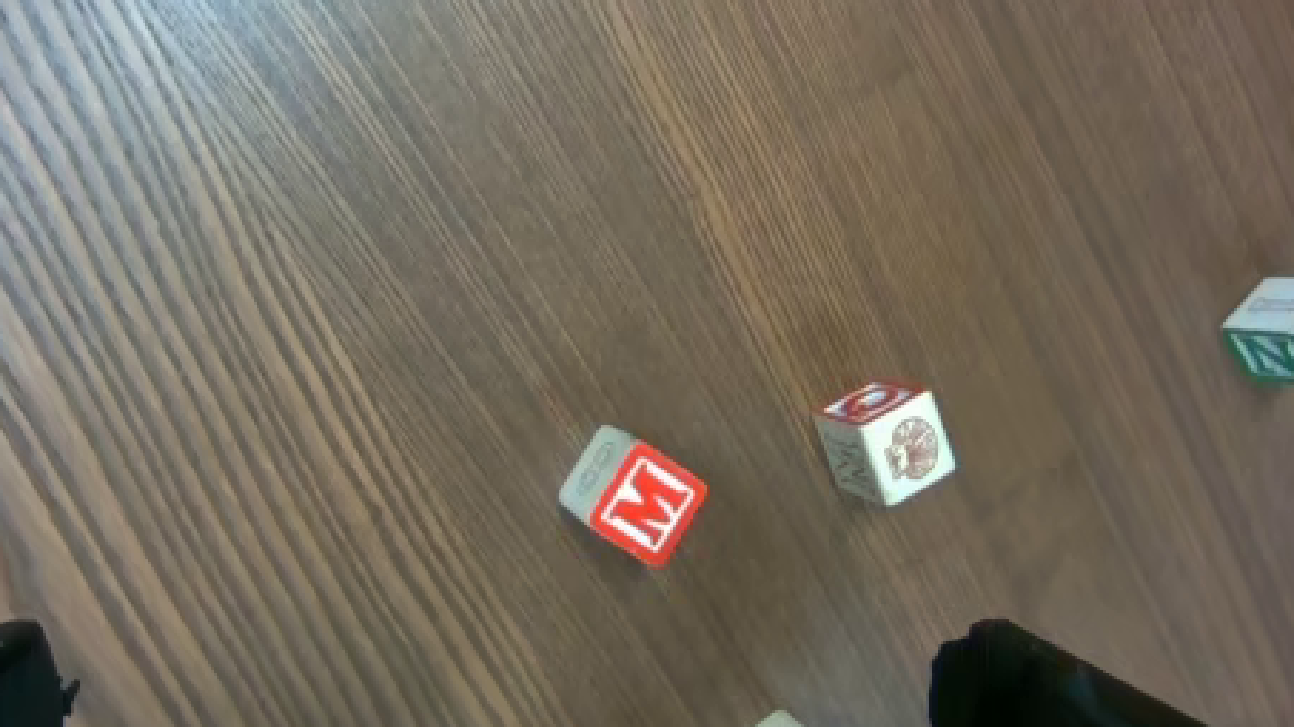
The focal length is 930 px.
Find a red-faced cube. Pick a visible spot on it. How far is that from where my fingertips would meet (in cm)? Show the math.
Where the fingertips would meet: pixel (504, 670), depth ≈ 9.5 cm
Red-faced cube: pixel (634, 497), depth ≈ 28.2 cm
Ahead = object depth - fingertip depth = 28.2 - 9.5 = 18.7 cm
Right of the fingertips ≈ 3.7 cm
Down from the fingertips ≈ 1.3 cm
Straight-line distance = √(ahead² + right² + down²) = √(18.7² + 3.7² + 1.3²) = 19.1 cm
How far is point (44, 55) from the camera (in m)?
0.26
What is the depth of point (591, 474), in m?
0.29
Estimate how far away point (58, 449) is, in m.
0.27
